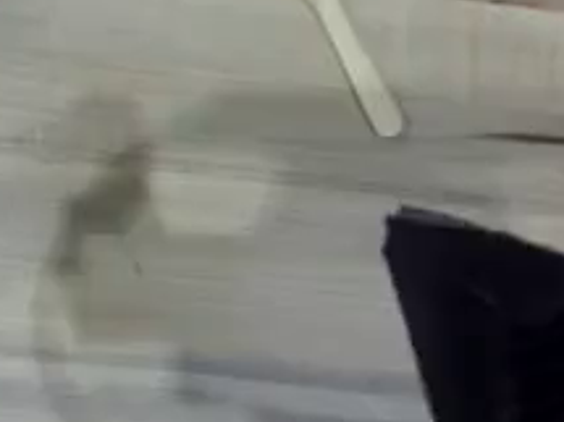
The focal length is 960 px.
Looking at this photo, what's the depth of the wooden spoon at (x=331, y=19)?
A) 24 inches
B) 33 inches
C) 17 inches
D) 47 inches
C
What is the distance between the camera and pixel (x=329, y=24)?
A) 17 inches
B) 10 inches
A
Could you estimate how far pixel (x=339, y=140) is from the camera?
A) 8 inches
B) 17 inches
B
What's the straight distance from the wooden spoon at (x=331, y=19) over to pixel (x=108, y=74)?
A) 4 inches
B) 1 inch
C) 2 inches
A
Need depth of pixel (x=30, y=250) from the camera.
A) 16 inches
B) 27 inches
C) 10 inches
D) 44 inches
A
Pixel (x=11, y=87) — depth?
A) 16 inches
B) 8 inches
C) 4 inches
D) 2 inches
A
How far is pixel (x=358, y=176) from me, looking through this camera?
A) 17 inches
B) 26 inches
A
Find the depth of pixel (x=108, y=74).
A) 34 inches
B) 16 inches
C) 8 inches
B
